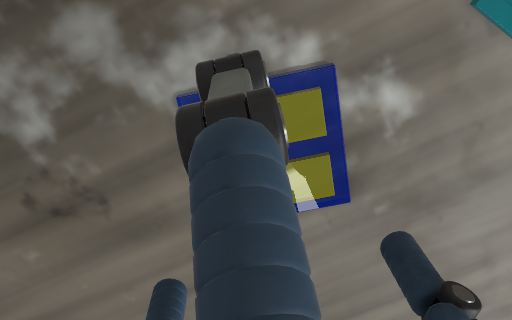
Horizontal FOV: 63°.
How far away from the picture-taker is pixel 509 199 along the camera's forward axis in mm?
219

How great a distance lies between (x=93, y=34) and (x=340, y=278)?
0.579 ft

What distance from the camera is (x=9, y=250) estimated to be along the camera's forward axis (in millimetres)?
217

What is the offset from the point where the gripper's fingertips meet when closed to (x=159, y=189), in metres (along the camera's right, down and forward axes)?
(-0.053, -0.010, 0.032)

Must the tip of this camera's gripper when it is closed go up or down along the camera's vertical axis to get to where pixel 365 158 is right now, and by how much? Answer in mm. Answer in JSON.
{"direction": "up", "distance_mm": 26}

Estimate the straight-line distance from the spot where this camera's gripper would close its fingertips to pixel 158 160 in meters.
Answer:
0.06

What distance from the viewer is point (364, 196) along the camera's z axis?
214 millimetres

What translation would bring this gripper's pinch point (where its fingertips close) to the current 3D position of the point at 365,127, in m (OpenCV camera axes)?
(0.045, -0.040, 0.023)

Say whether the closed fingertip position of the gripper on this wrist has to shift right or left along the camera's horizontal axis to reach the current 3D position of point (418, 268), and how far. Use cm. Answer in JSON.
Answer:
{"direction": "right", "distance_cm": 5.7}

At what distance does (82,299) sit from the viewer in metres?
0.23

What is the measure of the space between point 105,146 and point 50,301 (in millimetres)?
103

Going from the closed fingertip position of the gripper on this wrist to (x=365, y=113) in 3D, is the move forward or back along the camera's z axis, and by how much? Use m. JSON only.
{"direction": "forward", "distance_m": 0.020}

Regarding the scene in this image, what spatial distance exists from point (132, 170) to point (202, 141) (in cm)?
14.5

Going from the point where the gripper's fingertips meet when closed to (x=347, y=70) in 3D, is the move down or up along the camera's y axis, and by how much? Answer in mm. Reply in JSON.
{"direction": "up", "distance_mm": 64}

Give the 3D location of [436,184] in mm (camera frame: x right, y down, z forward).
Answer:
(91, 12, 213)

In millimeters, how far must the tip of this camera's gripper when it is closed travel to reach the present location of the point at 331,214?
55

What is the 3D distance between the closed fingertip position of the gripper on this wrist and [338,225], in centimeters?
6.0

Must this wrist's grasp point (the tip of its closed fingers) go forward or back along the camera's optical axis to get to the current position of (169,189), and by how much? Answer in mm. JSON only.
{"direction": "forward", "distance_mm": 32}

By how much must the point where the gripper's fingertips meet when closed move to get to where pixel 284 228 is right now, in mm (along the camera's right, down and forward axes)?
(-2, -16, -119)

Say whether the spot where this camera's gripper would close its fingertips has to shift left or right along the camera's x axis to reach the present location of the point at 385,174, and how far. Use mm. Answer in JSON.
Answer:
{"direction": "right", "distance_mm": 58}
